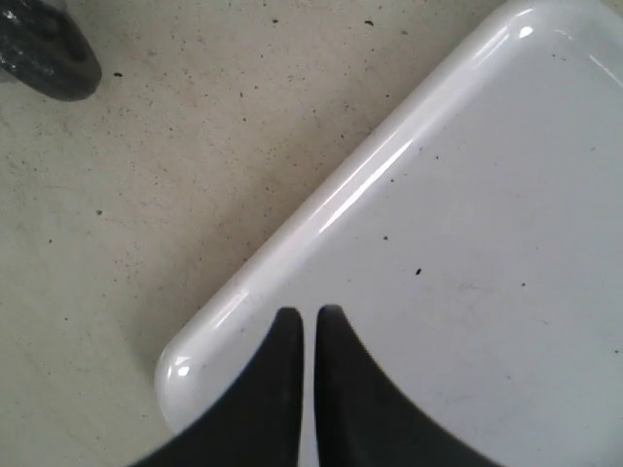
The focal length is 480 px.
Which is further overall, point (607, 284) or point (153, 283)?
point (153, 283)

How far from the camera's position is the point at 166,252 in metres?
0.241

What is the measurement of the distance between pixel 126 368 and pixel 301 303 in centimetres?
10.1

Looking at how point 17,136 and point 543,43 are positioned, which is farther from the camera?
point 17,136

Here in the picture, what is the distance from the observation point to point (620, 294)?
0.199 metres

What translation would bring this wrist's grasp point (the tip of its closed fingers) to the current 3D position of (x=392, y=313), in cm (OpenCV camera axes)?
(3.8, 1.4, 9.8)

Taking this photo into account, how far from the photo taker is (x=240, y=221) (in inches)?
9.14

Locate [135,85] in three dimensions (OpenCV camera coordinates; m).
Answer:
(-0.086, -0.063, 0.238)

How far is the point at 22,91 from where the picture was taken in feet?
0.823

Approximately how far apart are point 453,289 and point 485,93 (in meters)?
0.085

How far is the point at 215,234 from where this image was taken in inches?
9.25

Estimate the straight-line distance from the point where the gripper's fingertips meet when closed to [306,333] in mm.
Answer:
21

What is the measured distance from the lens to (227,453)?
0.200 ft

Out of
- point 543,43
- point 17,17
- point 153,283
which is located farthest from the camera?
point 153,283

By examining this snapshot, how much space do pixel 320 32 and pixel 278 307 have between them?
0.129 m

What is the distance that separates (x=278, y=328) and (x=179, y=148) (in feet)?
0.510

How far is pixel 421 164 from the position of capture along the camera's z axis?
21.2cm

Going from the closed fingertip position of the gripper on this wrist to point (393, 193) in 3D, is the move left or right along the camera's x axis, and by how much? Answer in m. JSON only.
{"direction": "right", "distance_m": 0.038}

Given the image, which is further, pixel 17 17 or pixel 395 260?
pixel 395 260

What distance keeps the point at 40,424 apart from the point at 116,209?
0.418 feet

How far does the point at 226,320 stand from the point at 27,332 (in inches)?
4.53

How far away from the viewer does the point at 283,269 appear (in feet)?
0.740

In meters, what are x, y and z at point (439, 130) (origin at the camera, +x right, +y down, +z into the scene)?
(0.056, -0.036, 0.209)

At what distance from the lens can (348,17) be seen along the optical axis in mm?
215

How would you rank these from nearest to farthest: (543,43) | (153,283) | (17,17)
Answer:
(17,17) < (543,43) < (153,283)

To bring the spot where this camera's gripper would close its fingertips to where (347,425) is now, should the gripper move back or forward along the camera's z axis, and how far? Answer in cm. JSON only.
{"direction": "back", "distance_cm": 5.2}

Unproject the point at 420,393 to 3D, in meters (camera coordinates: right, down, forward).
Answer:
(0.050, 0.082, 0.218)
